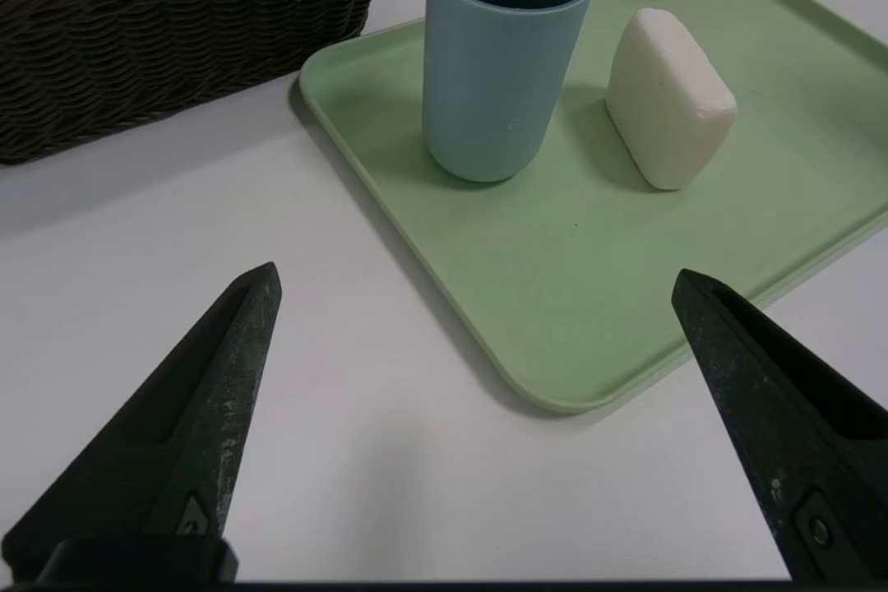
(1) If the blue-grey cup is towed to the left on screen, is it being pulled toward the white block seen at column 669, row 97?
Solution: no
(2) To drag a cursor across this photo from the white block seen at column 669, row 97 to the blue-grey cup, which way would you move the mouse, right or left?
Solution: left
